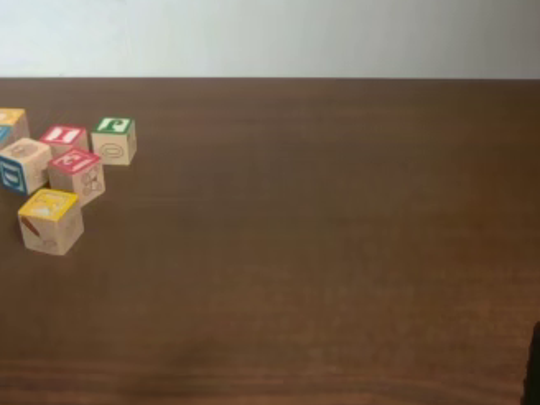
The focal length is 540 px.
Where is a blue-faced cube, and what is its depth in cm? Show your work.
Position in the image: (23, 158)
Opposite edges: (23, 139), (23, 193)
Apparent size = 193 − 139 = 54 px
Actual size ≈ 4.3 cm
Depth = focal length × actual size ÷ apparent size = 540 × 4.3 ÷ 54 = 43.0 cm
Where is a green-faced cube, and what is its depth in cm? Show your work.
Position in the image: (116, 132)
Opposite edges: (113, 117), (113, 163)
Apparent size = 163 − 117 = 46 px
Actual size ≈ 3.9 cm
Depth = focal length × actual size ÷ apparent size = 540 × 3.9 ÷ 46 = 45.8 cm
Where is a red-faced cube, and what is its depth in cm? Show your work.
Position in the image: (74, 168)
Opposite edges: (48, 177), (102, 177)
Apparent size = 102 − 48 = 54 px
Actual size ≈ 4.0 cm
Depth = focal length × actual size ÷ apparent size = 540 × 4.0 ÷ 54 = 40.0 cm
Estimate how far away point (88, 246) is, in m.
0.369
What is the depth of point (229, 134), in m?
0.513
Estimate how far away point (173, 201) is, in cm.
41.5
